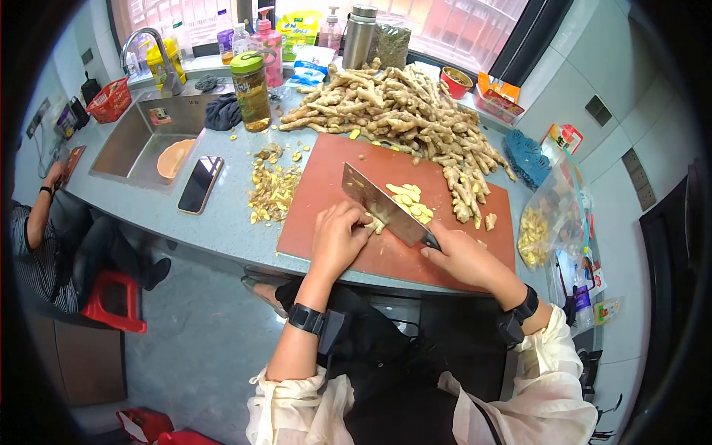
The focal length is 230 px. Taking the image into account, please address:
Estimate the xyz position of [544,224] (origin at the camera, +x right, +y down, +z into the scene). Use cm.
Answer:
(54.0, 1.9, 49.2)

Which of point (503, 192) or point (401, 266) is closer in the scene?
point (401, 266)

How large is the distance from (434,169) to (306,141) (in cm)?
31.6

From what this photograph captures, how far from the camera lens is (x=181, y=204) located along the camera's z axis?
1.277 ft

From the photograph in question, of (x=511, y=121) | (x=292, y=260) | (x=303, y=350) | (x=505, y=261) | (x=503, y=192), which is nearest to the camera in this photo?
(x=303, y=350)

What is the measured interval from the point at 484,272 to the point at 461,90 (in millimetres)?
616

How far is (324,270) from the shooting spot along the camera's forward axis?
1.108ft

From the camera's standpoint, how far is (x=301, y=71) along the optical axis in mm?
571

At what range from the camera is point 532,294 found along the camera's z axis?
0.838 feet

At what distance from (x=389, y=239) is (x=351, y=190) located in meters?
0.117

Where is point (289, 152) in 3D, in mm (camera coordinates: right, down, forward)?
(-156, -149, 492)

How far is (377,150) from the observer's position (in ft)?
1.709

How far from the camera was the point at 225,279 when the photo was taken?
1109 millimetres

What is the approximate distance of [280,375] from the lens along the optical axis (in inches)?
10.40

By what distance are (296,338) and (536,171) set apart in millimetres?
920

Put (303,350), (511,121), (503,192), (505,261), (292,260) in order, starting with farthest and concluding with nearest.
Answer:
1. (511,121)
2. (503,192)
3. (505,261)
4. (292,260)
5. (303,350)

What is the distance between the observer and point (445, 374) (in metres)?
0.383

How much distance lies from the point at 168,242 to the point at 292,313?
1225mm

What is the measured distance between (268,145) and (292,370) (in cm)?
45.8

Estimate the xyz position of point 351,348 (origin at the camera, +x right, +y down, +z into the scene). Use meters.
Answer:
(-0.014, 0.305, 0.470)

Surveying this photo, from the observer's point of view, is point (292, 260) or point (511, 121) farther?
point (511, 121)

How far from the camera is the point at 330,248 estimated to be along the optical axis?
1.144ft

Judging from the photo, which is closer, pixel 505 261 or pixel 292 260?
pixel 292 260
